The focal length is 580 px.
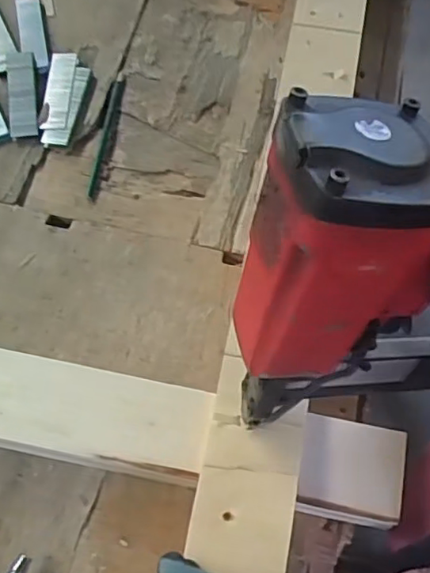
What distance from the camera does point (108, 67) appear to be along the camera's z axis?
2.183 feet

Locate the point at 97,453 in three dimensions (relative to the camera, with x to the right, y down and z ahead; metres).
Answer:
(-0.090, 0.129, 0.442)

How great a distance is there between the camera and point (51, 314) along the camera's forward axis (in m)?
0.538

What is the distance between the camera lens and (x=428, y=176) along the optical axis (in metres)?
0.249

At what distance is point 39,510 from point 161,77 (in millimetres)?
466

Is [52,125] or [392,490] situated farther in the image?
[52,125]

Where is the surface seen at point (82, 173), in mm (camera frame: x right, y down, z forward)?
(-136, -115, 611)

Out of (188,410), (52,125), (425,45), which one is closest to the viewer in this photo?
(188,410)

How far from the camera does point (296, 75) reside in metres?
0.586

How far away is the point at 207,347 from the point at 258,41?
0.370 metres

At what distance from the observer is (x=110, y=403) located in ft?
1.504

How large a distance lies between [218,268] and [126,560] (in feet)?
0.892

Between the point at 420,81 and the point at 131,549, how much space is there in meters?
1.431

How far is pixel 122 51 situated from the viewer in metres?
0.674

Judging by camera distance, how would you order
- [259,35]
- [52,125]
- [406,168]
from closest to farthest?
[406,168] < [52,125] < [259,35]

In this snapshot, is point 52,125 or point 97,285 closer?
point 97,285

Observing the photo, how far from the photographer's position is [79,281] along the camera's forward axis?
55.2 cm

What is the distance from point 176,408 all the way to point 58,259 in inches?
7.80

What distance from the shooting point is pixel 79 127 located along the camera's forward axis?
24.75 inches

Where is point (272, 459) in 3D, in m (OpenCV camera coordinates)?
(0.042, 0.127, 0.421)

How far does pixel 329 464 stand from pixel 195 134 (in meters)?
0.373

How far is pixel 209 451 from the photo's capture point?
16.77 inches

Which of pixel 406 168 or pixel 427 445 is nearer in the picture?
pixel 406 168
